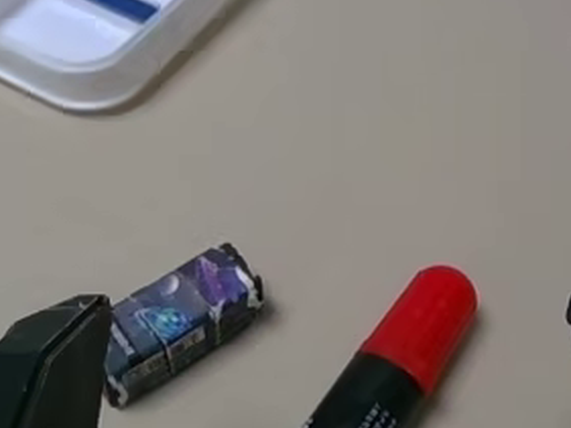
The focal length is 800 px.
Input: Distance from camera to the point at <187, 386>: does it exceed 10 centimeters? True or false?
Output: true
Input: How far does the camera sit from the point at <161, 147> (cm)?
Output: about 21.7 centimeters
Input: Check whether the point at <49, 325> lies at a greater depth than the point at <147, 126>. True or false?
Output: false
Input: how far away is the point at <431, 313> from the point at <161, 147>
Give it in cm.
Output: about 8.8 centimeters
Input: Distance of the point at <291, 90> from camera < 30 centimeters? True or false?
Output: true
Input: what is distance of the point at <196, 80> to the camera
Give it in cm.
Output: about 23.3 centimeters
